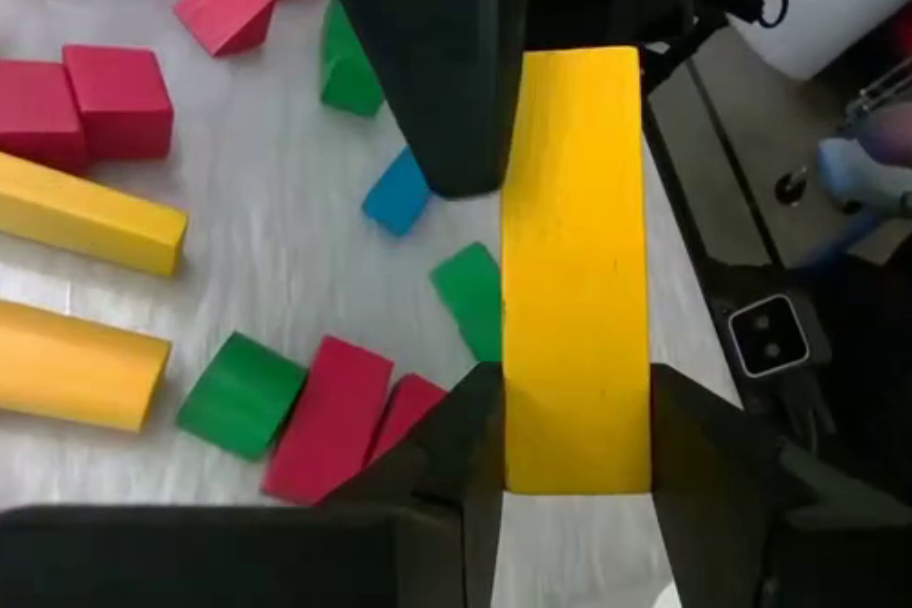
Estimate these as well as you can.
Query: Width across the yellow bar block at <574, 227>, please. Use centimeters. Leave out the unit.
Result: 2.4
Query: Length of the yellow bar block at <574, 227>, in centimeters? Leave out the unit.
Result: 7.5
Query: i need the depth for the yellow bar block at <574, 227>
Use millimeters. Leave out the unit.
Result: 99
